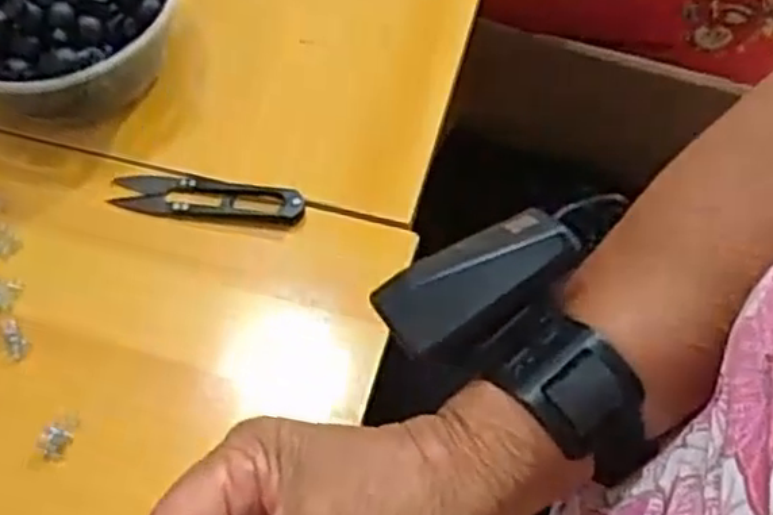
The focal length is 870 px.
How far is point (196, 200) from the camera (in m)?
0.45
